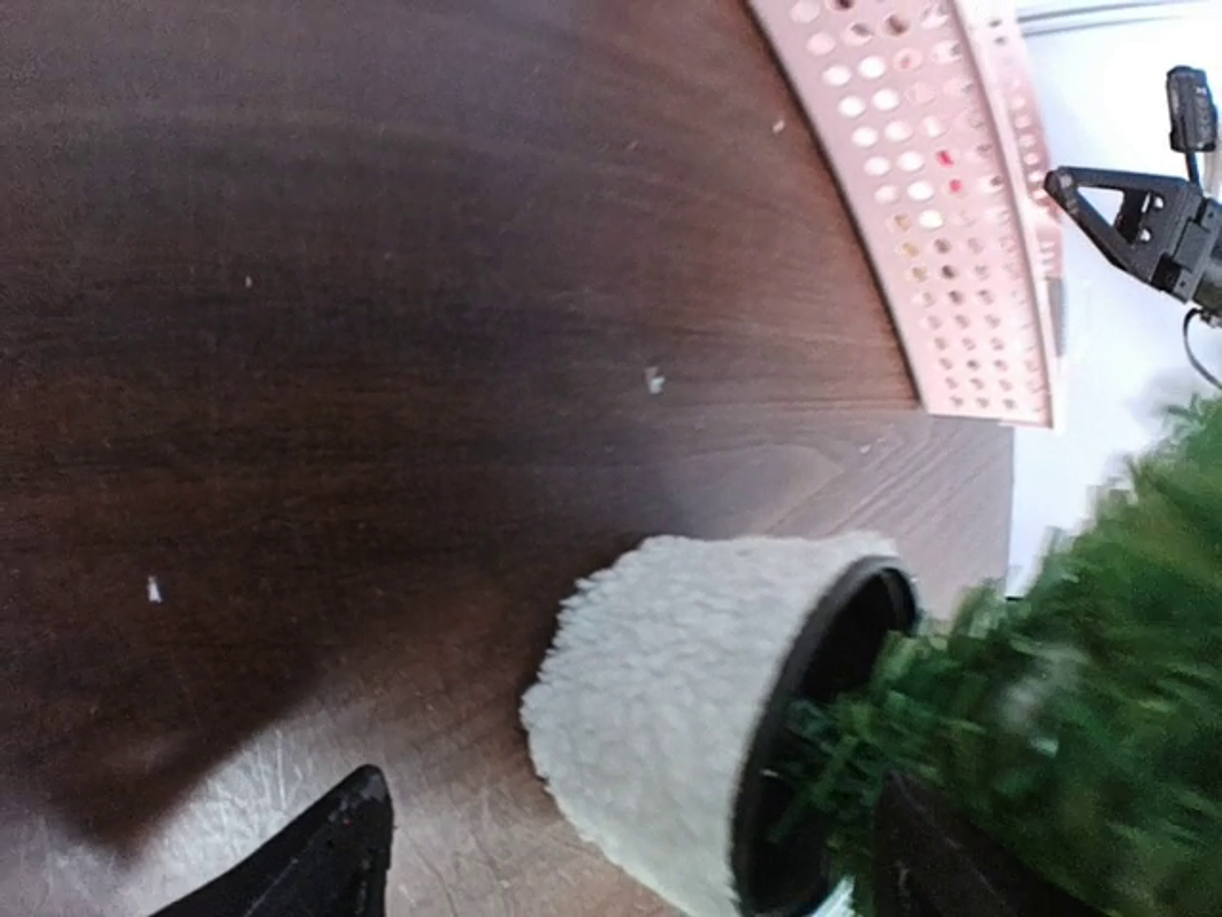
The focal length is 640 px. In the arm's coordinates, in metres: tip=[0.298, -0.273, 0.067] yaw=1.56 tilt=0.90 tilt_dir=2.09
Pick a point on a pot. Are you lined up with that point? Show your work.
Pot: pixel (684, 650)
Where the gripper would land if lowered straight down: (440, 712)
Gap right in the picture ~ 0.032 m
Gap up in the picture ~ 0.017 m
Picture right, in the arm's axes = (cos(yaw), sin(yaw)) = (cos(1.56), sin(1.56)) = (0.011, 1.000)
Picture up, in the arm's axes = (-sin(yaw), cos(yaw)) = (-1.000, 0.011)
Move = gap right * picture right + gap up * picture up = 0.032 * (0.011, 1.000) + 0.017 * (-1.000, 0.011) = (-0.017, 0.032) m
Goal = tip + move = (0.298, -0.273) + (-0.017, 0.032) = (0.281, -0.241) m
Length of the move = sqrt((-0.017)**2 + 0.032**2) = 0.036 m
Lined up (within 0.02 m)? 0.036 >= 0.02, so no
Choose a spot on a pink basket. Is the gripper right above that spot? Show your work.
Pink basket: pixel (913, 90)
Where the gripper would land if lowered straight down: (440, 712)
Gap right in the picture ~ 0.154 m
Gap up in the picture ~ 0.200 m
Picture right, in the arm's axes = (cos(yaw), sin(yaw)) = (cos(1.56), sin(1.56)) = (0.011, 1.000)
Picture up, in the arm's axes = (-sin(yaw), cos(yaw)) = (-1.000, 0.011)
Move = gap right * picture right + gap up * picture up = 0.154 * (0.011, 1.000) + 0.200 * (-1.000, 0.011) = (-0.198, 0.156) m
Goal = tip + move = (0.298, -0.273) + (-0.198, 0.156) = (0.100, -0.117) m
Length of the move = sqrt((-0.198)**2 + 0.156**2) = 0.252 m
Lined up (within 0.02 m)? 0.252 >= 0.02, so no
